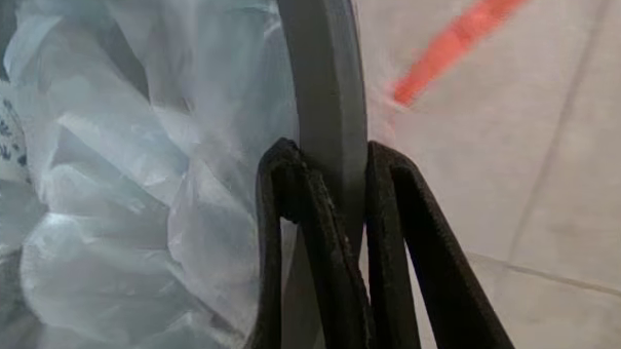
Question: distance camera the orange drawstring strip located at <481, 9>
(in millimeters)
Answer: 406mm.

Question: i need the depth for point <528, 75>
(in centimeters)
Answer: 42.0cm.

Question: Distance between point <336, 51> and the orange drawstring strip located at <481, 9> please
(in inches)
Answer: 12.1in.

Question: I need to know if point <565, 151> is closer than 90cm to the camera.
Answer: Yep.

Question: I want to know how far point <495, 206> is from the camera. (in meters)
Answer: 0.447m.

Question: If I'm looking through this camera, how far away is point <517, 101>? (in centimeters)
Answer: 42.5cm.

